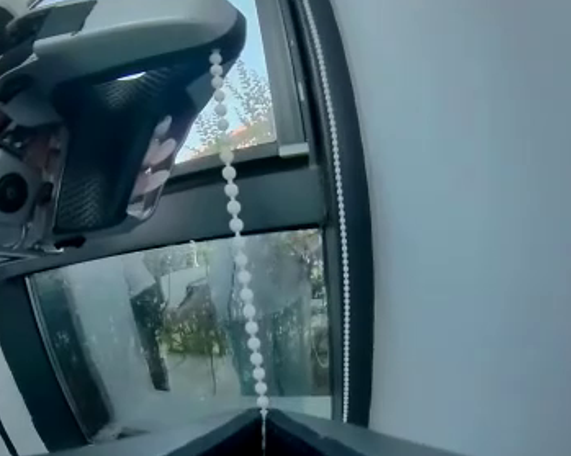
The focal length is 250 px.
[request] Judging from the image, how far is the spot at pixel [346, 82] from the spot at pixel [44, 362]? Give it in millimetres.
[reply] 808 mm
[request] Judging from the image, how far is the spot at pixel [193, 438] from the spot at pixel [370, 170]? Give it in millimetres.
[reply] 234 mm
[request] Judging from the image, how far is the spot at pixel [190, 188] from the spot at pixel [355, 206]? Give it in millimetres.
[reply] 194 mm
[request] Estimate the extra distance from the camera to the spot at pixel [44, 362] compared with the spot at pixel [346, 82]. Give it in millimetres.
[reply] 159 mm
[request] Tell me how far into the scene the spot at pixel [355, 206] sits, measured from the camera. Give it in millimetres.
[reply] 228 mm
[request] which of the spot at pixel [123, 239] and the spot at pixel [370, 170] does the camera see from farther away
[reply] the spot at pixel [123, 239]
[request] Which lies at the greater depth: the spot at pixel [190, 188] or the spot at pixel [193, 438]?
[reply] the spot at pixel [190, 188]
